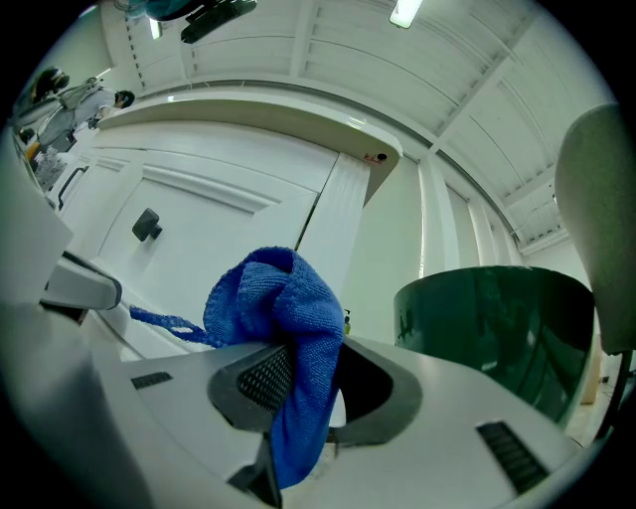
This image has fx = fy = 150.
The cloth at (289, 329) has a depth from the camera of 77 mm.
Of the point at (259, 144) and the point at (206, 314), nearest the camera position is the point at (206, 314).
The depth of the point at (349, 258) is 143 mm.
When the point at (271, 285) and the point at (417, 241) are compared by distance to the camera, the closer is the point at (271, 285).
